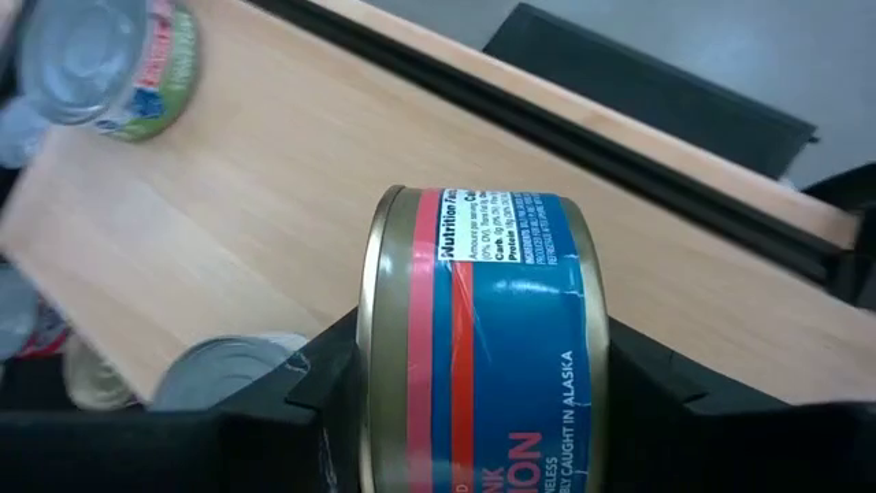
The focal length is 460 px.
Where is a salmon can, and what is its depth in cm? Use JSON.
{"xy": [482, 334], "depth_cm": 7.7}
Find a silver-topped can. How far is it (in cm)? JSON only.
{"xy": [107, 70], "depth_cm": 21.6}
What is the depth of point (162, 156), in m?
0.235
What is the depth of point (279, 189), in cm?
21.1
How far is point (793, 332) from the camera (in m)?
0.148
